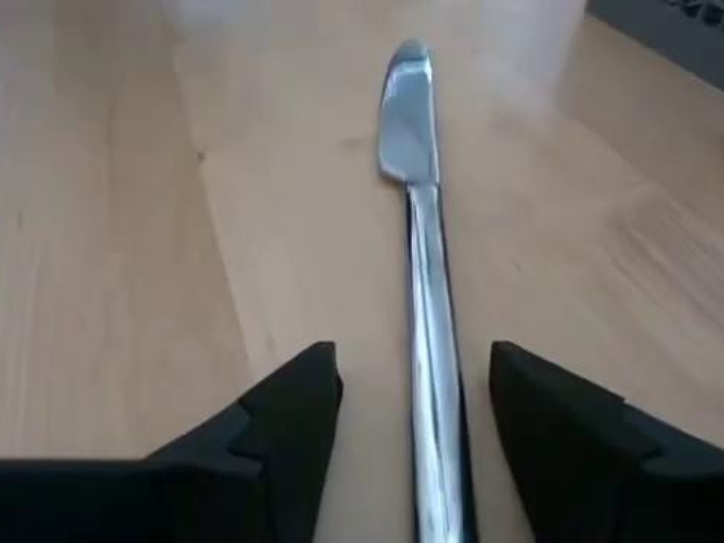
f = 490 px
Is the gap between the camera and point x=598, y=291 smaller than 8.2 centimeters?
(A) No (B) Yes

(A)

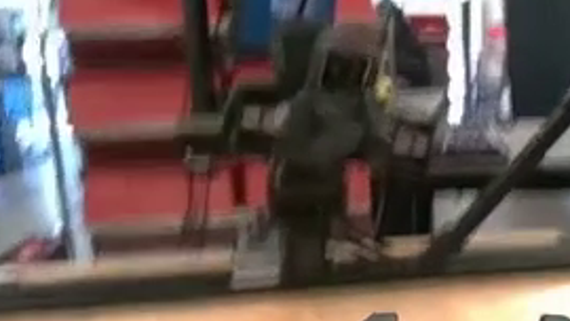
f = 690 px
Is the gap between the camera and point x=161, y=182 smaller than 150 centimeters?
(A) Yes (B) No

(B)

